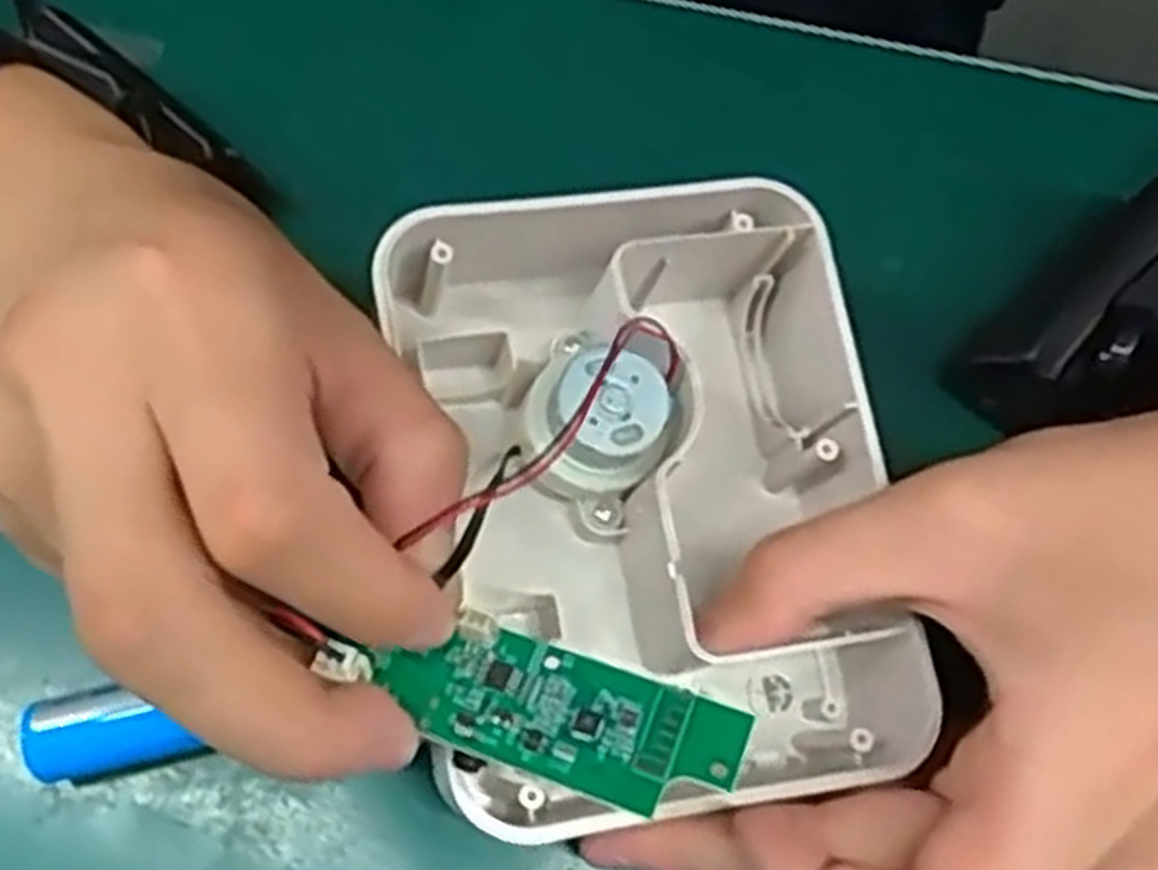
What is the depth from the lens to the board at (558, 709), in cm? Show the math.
Opposite edges: (363, 653), (735, 779)
Physical size across the line of sight ≈ 6.4 cm
Apparent size = √((735 - 363)² + (779 - 653)²) = 393 px
Focal length ≈ 1160 px
Depth = focal length · physical size / apparent size = 1160 · 6.4 / 393 = 18.9 cm
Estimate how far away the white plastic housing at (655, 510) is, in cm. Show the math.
Opposite edges: (613, 191), (693, 816)
Physical size across the line of sight ≈ 14.0 cm
Apparent size = √((693 - 613)² + (816 - 191)²) = 630 px
Depth = focal length · physical size / apparent size = 1160 · 14.0 / 630 = 25.8 cm
